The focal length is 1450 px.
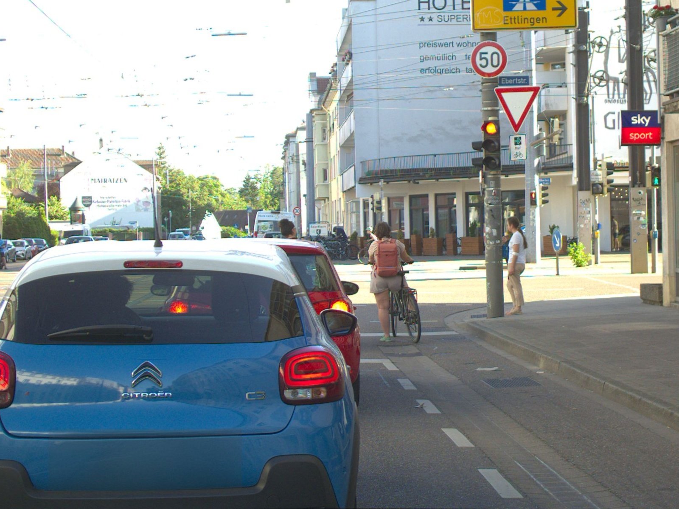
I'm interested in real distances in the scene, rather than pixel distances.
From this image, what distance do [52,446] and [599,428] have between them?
6.42 meters

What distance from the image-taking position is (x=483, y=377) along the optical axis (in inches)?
605

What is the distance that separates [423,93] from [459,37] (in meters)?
3.37

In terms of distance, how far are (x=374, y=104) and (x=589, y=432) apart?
2508 inches

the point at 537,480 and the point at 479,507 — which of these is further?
the point at 537,480

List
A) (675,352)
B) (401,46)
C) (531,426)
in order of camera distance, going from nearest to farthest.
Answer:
(531,426), (675,352), (401,46)

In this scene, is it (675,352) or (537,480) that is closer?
(537,480)

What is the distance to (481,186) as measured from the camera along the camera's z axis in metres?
70.2

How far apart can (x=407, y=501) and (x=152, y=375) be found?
303 centimetres

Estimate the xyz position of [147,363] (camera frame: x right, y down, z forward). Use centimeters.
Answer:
(-74, 42, 563)

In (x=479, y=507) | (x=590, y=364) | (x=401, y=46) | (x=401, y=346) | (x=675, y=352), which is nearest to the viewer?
(x=479, y=507)

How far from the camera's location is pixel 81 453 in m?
5.54

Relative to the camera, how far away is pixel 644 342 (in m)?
16.9

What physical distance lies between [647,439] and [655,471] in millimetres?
1467

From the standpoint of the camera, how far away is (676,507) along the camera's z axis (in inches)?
313

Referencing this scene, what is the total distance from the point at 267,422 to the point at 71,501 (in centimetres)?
80

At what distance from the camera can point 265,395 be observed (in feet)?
18.5

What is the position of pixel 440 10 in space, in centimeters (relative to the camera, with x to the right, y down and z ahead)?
(514, -1232, 7383)

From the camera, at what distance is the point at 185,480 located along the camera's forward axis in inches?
218

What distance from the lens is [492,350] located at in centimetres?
1862

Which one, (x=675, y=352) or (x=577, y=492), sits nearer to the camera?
(x=577, y=492)

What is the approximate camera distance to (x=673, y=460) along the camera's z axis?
9410mm

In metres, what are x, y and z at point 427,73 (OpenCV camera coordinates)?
(4.45, -9.14, 73.82)
